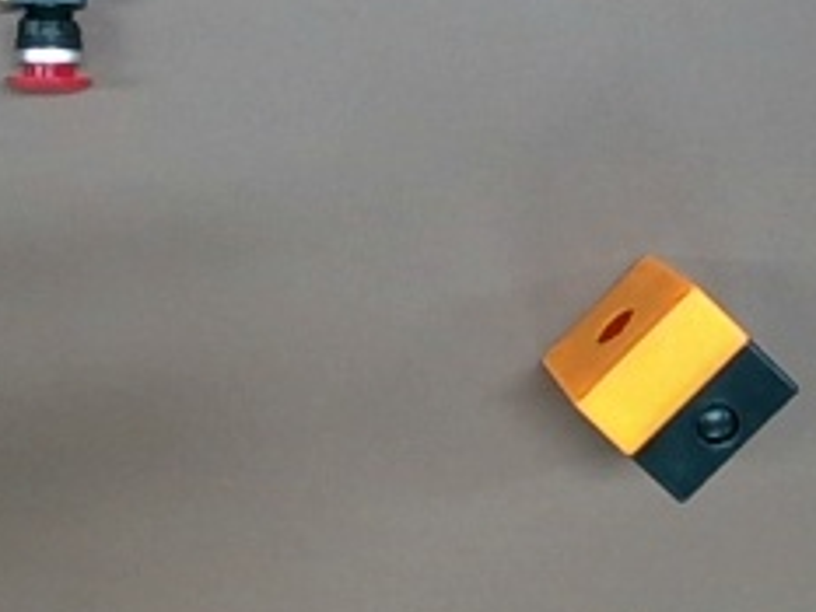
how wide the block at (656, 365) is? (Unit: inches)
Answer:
4 inches
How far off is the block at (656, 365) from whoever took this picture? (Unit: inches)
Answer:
22 inches
